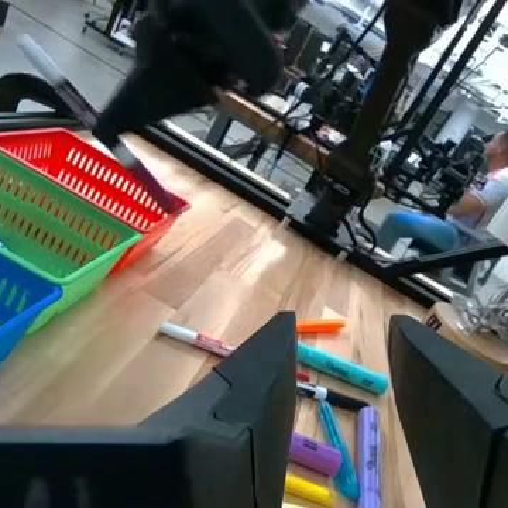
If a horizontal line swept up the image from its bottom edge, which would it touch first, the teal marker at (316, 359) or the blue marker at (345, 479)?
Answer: the blue marker
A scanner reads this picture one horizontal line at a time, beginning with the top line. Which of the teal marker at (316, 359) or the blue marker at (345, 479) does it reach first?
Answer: the teal marker
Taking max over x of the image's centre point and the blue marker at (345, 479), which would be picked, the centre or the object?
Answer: the object
